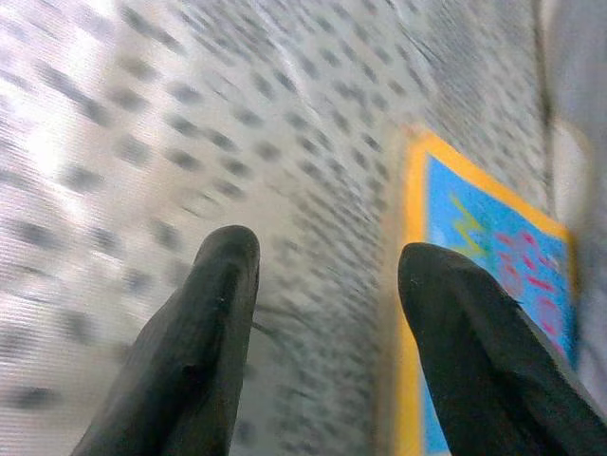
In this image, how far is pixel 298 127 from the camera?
0.138m

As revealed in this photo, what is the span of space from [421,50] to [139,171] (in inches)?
5.74

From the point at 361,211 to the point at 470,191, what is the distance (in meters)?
0.069

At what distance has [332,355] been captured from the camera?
12.6 centimetres

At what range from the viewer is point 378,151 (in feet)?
0.514

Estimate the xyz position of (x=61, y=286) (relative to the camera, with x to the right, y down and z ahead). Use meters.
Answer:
(-0.058, 0.014, 0.092)

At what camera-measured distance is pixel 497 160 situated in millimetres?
205

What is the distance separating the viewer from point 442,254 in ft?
0.278

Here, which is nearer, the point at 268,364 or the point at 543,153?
the point at 268,364

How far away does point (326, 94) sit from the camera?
14.8 cm

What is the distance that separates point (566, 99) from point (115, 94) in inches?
11.45

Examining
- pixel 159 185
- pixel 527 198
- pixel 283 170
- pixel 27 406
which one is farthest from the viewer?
pixel 527 198

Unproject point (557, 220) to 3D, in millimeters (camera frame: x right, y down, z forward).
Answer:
(151, -3, 230)

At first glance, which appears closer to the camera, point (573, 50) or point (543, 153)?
point (543, 153)

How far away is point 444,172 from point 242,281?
126 mm

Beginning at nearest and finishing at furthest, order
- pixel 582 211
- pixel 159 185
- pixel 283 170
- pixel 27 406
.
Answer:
pixel 27 406 < pixel 159 185 < pixel 283 170 < pixel 582 211

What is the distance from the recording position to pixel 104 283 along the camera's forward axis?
0.097 metres

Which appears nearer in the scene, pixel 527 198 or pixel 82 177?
pixel 82 177

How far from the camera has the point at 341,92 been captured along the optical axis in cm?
15.3

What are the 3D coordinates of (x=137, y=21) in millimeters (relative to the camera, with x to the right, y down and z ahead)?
(-50, -61, 115)

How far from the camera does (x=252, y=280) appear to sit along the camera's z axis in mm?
95

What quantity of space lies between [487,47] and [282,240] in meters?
0.183

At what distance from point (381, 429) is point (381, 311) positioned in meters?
0.040
